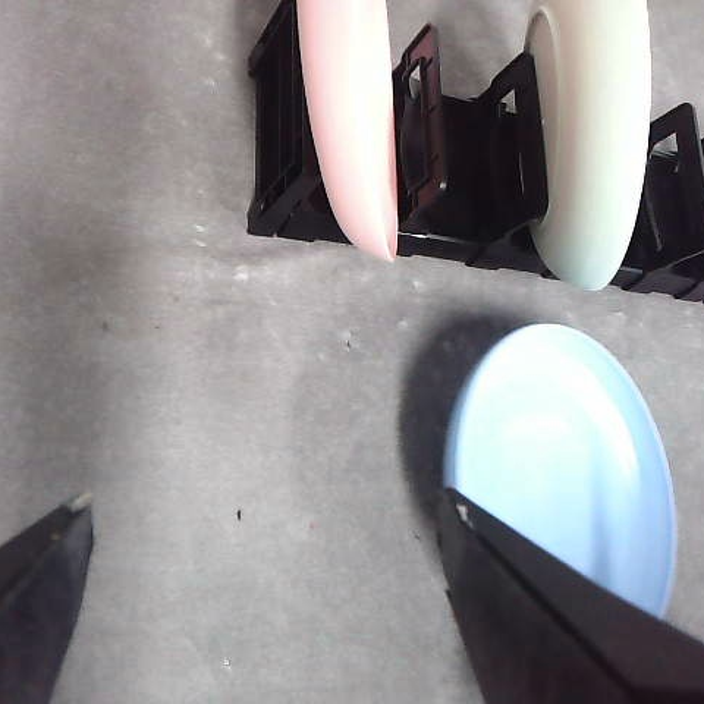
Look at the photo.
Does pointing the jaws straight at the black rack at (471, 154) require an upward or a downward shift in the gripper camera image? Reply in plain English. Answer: Up, as the camera sees it.
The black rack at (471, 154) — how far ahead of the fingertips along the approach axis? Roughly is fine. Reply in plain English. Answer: 36 cm.
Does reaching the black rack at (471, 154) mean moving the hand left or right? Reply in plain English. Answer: Looks like right.
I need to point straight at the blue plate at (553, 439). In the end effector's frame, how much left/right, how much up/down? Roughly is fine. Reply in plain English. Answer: Shift 19 cm to the right and 14 cm down.
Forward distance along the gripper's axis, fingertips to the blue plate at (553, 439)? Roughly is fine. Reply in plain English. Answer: About 29 cm.
